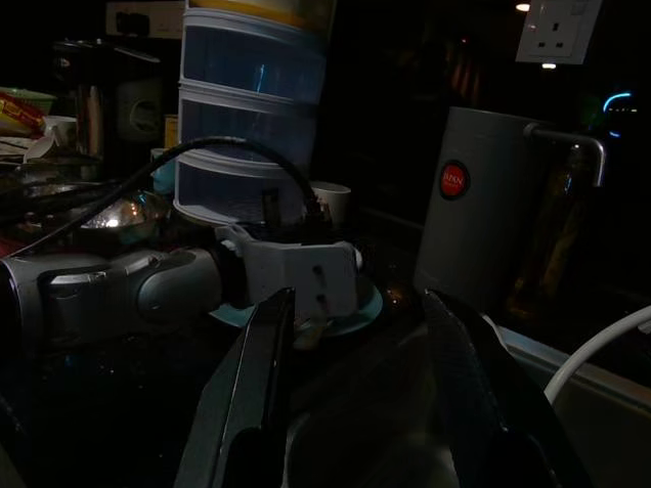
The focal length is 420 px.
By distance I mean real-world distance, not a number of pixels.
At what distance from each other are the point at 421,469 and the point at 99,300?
44.0 cm

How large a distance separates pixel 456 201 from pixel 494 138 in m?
0.078

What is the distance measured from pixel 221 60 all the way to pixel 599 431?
0.665 metres

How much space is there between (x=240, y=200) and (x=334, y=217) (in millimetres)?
154

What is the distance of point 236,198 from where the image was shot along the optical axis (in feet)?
2.090

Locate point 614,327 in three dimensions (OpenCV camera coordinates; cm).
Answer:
(25.3, 7.4, 36.2)

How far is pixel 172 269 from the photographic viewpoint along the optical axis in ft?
0.899

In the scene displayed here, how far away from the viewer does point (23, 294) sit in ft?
0.714

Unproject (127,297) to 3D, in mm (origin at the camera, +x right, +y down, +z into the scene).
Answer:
(-122, 33, 255)

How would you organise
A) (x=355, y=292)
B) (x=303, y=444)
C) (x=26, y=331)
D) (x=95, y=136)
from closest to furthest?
(x=26, y=331), (x=355, y=292), (x=303, y=444), (x=95, y=136)

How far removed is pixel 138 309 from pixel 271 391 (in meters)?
0.215

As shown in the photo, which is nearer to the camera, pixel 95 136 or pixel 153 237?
pixel 153 237

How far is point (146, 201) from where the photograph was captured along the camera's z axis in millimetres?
462

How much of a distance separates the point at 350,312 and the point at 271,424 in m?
0.213

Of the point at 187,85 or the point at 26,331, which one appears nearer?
the point at 26,331

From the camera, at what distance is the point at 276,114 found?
617 millimetres

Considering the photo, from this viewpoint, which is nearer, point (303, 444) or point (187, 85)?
point (303, 444)

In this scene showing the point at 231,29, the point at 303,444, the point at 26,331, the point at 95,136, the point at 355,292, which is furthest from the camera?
the point at 95,136

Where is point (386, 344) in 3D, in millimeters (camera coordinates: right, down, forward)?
(67, 110, 456)

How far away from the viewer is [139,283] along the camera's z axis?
0.260 meters

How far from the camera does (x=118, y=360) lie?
1.099ft

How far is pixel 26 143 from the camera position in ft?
2.539

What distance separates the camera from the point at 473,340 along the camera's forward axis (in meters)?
0.084
